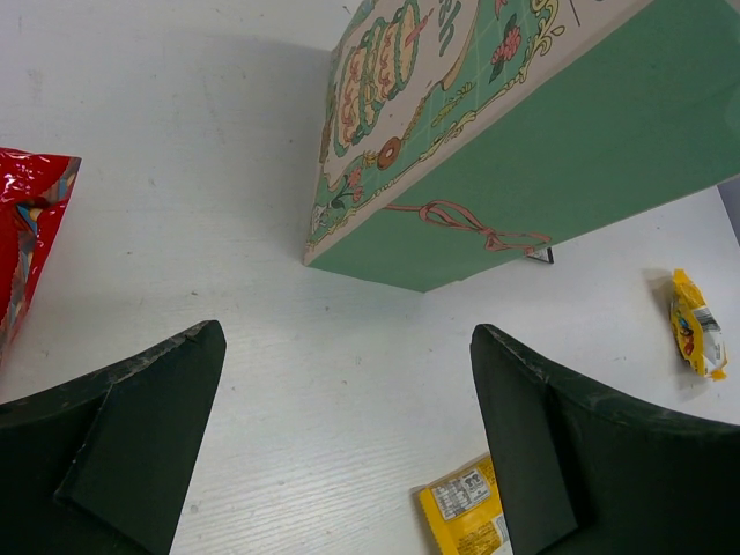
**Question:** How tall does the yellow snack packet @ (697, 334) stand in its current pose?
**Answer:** around 4.2 centimeters

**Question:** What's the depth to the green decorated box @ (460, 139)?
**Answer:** around 19.3 centimeters

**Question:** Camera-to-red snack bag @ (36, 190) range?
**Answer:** around 23.4 centimeters

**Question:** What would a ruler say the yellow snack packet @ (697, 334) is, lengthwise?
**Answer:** around 12.1 centimeters

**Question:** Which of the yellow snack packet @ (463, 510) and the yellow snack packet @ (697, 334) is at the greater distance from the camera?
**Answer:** the yellow snack packet @ (697, 334)

